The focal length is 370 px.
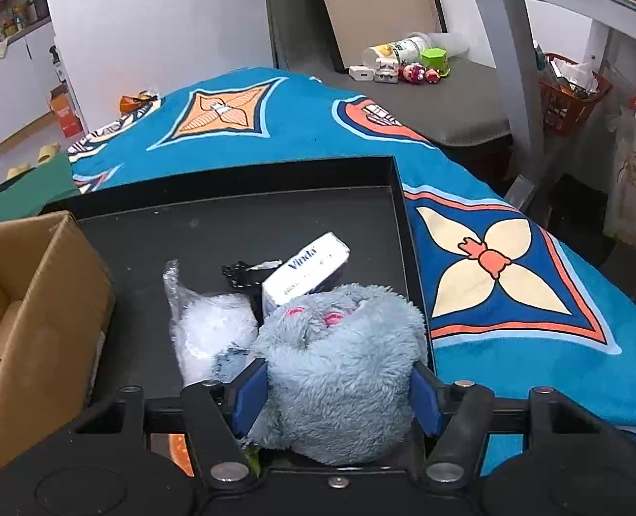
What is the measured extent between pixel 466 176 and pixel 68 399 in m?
0.391

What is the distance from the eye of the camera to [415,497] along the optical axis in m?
0.048

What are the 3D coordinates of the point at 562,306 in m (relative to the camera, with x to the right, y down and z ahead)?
(0.188, 0.035, 0.235)

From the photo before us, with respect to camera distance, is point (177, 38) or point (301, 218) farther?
point (177, 38)

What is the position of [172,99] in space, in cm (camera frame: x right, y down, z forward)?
(-26.2, -28.7, 57.9)

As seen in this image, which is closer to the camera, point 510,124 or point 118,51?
point 510,124

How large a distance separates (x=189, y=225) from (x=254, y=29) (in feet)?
4.937

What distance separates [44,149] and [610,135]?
2.287 meters

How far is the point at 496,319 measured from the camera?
240mm

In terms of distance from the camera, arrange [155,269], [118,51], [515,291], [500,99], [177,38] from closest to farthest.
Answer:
[515,291] < [155,269] < [500,99] < [118,51] < [177,38]

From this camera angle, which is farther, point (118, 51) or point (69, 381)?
point (118, 51)

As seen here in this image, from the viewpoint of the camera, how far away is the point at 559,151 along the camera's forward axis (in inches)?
19.99

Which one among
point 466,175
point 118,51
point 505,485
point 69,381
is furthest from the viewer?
point 118,51

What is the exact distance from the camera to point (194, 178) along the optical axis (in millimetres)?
338

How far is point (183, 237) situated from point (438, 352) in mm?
240

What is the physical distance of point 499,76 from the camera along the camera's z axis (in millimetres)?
376

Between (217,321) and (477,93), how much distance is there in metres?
0.615

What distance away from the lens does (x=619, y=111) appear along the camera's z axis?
41.5 cm

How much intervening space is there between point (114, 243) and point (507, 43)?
0.462 meters

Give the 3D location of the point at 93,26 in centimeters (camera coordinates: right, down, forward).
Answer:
(-88.5, -91.0, 101.3)

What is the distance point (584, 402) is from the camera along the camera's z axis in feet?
0.595

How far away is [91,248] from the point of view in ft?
0.781

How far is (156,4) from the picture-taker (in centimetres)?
110.6
